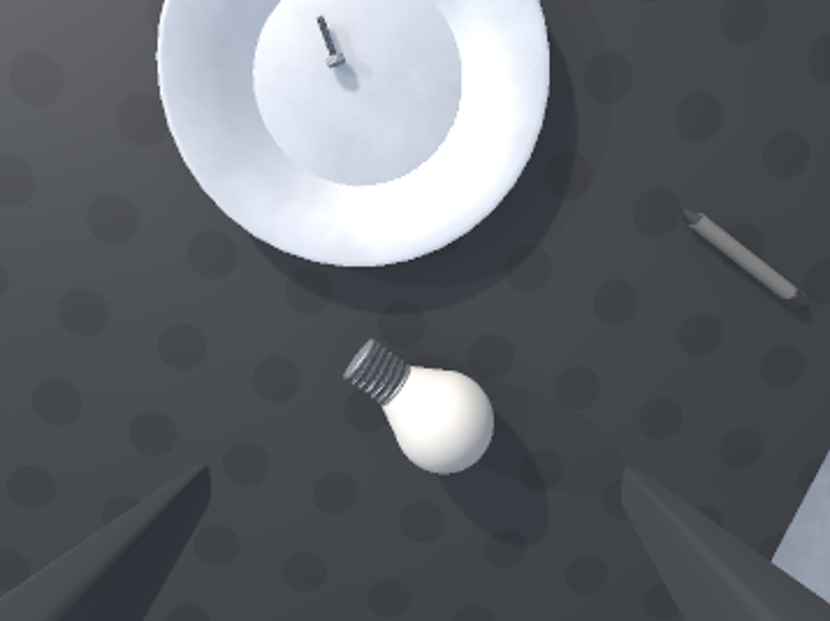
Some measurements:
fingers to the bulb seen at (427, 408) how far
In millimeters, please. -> 155 millimeters
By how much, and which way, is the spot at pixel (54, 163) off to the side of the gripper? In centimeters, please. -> Left: 19.3 centimeters
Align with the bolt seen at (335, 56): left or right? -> Left
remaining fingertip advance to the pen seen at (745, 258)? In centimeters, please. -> 19.4 centimeters
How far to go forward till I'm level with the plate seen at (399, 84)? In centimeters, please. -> 19.1 centimeters
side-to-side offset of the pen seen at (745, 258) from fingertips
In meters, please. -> Right: 0.184 meters
